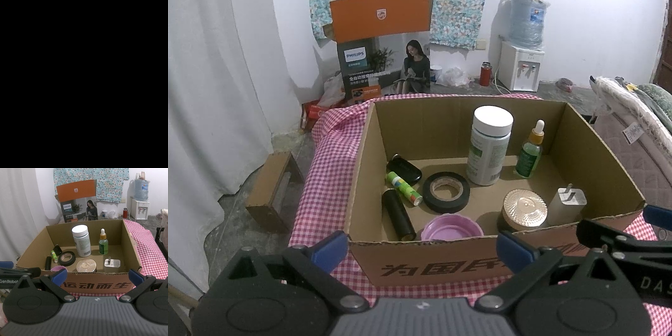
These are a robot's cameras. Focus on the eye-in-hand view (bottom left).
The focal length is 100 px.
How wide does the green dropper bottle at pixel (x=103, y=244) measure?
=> 33 mm
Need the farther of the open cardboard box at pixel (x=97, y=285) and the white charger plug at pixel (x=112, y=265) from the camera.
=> the white charger plug
